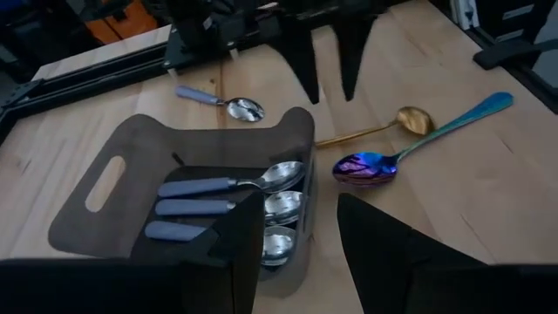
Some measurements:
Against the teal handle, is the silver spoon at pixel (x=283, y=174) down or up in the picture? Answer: down
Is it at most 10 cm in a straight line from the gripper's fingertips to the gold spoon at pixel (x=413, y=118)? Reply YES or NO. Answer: NO
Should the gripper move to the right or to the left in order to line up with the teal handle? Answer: right
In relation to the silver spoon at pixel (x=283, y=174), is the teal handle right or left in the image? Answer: right
